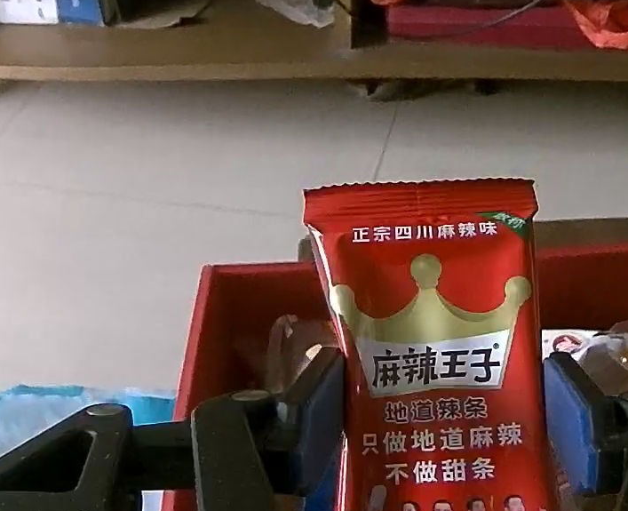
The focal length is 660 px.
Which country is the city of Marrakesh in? Marrakesh is in Morocco.
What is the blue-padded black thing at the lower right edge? A gripper finger
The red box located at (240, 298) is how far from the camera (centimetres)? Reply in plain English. Approximately 26 cm.
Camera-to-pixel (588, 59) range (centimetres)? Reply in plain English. The depth is 65 cm.
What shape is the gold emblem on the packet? A crown
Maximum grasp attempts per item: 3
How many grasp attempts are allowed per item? Up to 3 grasp attempts are allowed per item.
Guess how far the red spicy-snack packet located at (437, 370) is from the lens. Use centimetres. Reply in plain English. 15 cm from the camera.
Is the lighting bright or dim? Fairly dim
